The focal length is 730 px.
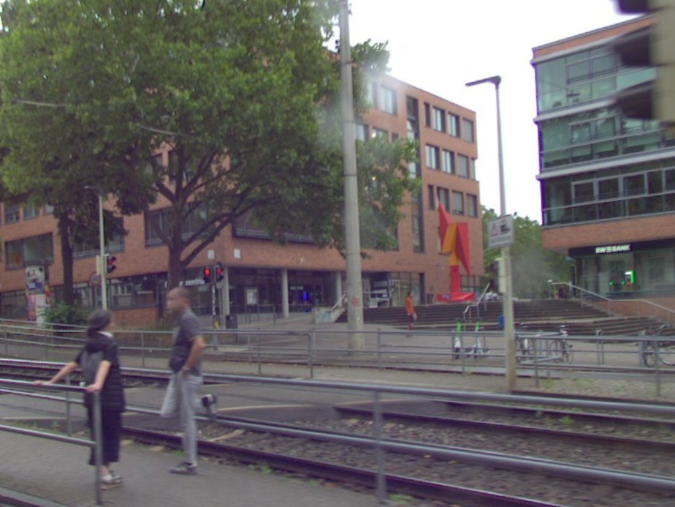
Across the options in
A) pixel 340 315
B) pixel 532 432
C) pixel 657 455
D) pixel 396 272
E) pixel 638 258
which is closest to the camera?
pixel 657 455

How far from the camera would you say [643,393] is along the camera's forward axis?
476 inches

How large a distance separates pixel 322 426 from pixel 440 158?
53.2 meters

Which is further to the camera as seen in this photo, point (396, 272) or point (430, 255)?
point (430, 255)

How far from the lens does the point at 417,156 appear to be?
1098 inches

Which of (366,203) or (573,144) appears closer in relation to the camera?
(366,203)

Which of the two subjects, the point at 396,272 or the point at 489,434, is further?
the point at 396,272

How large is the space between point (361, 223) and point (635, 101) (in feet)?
64.4

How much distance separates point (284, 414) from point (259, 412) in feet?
1.51

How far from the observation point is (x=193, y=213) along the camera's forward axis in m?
28.3

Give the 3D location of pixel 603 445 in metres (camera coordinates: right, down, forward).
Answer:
(3.12, 2.24, 9.20)

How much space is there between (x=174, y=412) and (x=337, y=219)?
20.4 meters

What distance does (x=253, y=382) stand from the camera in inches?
265

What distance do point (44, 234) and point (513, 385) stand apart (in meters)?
43.6

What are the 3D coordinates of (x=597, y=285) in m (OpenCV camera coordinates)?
(14.50, 1.90, 44.45)

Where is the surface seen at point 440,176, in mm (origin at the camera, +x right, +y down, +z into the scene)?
(8093, -5954, 62204)

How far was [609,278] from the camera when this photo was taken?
145 ft

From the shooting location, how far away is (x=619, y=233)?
137 ft

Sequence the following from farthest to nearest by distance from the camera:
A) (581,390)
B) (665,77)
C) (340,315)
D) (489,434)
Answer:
1. (340,315)
2. (581,390)
3. (489,434)
4. (665,77)

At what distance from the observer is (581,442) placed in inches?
369

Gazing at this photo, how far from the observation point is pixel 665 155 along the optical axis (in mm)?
40826

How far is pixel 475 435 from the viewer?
1018cm

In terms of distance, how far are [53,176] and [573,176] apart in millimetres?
28151
